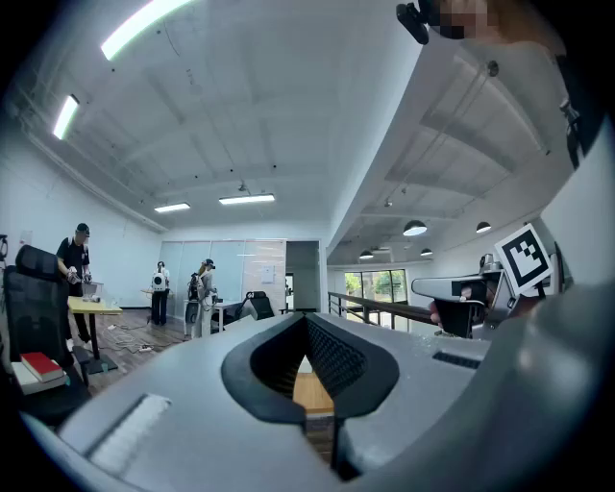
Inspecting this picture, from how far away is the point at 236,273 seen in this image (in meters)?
3.566

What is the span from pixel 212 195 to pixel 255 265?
2.411m

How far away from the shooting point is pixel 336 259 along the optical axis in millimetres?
6495

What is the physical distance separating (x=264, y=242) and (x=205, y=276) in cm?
179.0

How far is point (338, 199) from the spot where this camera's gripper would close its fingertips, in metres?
2.659

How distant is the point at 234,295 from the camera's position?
11.115 feet

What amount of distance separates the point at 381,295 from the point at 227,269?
22.158ft

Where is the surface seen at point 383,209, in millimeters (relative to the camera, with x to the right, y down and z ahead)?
(2606, -1127, 4400)

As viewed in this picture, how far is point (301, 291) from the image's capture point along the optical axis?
21.329 feet

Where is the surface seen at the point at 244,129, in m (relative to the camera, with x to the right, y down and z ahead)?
(-1.110, -2.076, 2.122)

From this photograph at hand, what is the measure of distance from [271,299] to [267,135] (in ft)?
11.787

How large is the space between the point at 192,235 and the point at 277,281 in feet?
10.148

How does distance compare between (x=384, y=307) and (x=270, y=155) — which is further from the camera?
(x=270, y=155)

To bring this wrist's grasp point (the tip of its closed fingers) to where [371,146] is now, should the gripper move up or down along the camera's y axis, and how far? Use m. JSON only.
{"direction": "up", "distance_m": 0.906}

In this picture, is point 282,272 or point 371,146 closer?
point 371,146

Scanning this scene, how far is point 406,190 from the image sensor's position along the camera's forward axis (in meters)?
3.539

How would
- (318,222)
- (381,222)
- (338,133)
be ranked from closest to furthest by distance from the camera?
(338,133)
(318,222)
(381,222)

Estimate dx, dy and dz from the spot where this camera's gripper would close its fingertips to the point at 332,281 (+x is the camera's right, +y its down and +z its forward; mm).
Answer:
(1262, 1722, 6384)

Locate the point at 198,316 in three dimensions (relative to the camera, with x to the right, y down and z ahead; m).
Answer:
(-1.953, 1.352, 2.116)

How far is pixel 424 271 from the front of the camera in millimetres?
6253

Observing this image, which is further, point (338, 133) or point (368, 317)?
point (338, 133)

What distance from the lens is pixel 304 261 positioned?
6.691 meters

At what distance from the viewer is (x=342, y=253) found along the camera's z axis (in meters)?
6.568

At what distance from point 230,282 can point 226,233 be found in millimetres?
1427

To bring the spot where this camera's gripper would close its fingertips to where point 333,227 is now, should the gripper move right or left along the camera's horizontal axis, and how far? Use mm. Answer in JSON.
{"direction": "right", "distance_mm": 598}

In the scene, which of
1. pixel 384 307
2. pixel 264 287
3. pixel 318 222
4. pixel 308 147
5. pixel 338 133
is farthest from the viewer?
pixel 318 222

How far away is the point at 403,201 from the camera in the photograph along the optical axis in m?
3.983
